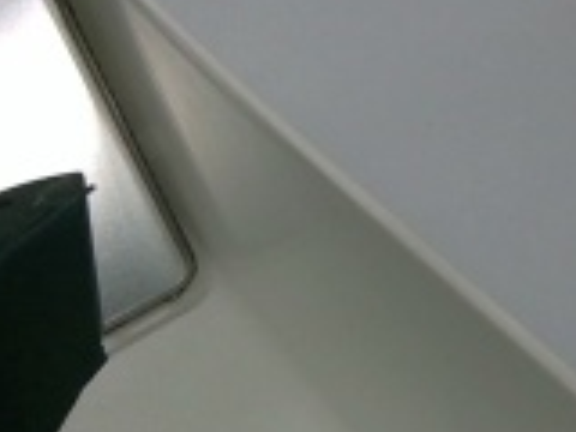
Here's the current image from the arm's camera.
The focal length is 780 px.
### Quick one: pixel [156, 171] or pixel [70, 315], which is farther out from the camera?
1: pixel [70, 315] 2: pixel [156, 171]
2

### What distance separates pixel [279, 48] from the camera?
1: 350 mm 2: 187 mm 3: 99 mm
1

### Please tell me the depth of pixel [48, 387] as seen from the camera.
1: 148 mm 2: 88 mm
2

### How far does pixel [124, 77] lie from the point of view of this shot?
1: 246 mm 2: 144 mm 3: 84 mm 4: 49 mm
1

